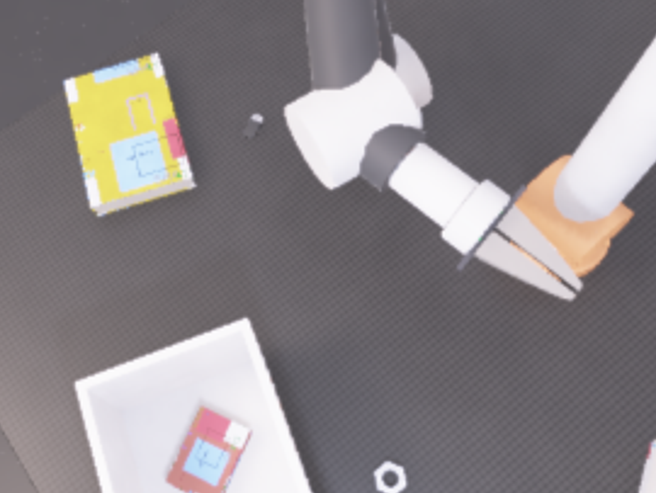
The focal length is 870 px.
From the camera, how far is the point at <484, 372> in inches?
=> ~44.1 inches
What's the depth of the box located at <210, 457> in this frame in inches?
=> ~41.9 inches
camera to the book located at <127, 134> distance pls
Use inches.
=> ~47.2 inches
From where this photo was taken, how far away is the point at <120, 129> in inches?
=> ~47.3 inches
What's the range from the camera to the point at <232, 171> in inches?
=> ~47.8 inches
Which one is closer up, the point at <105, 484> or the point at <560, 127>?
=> the point at <105, 484>
